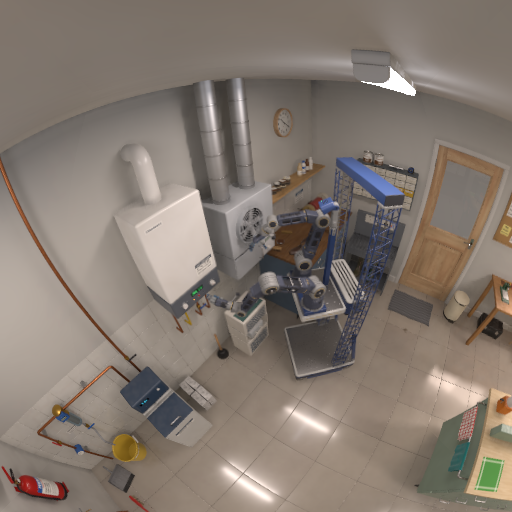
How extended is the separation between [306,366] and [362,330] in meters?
0.894

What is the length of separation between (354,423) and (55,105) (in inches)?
108.70

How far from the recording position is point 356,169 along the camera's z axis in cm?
123.5

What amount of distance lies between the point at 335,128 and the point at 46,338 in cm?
325.7

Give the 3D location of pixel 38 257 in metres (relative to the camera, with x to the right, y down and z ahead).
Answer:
(-1.093, 0.008, 0.869)

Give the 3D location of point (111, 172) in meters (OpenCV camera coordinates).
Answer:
(-0.769, -0.444, 1.077)

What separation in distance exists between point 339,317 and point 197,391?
1.825 m

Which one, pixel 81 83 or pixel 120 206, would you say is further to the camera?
pixel 120 206

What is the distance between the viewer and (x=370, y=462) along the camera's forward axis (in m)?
1.433

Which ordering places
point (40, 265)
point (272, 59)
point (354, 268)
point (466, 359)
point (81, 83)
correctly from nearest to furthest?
point (81, 83)
point (272, 59)
point (40, 265)
point (466, 359)
point (354, 268)

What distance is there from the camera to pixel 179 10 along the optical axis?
0.113 m

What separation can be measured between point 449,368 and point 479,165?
2.245 m

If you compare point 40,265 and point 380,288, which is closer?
point 40,265

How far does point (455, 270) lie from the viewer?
234.5 centimetres

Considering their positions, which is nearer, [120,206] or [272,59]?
[272,59]

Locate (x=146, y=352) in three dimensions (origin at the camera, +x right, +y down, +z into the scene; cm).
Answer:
(-88.3, 77.8, 170.8)

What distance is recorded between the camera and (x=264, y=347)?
2559 millimetres

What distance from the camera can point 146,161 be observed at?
1.050 m

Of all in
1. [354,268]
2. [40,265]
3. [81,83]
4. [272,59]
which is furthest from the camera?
[354,268]

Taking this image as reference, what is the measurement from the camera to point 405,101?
69.39 inches

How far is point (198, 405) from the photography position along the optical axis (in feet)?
6.773

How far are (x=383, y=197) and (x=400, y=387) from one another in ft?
6.912

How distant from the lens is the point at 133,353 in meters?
1.595
